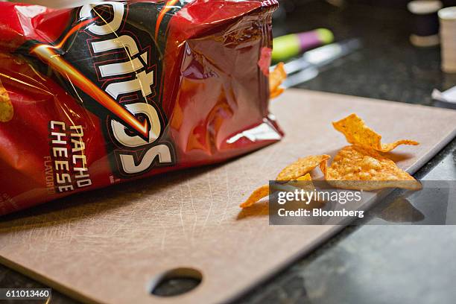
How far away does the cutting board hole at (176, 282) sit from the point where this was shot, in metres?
0.403 m

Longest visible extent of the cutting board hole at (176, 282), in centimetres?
2.5 cm

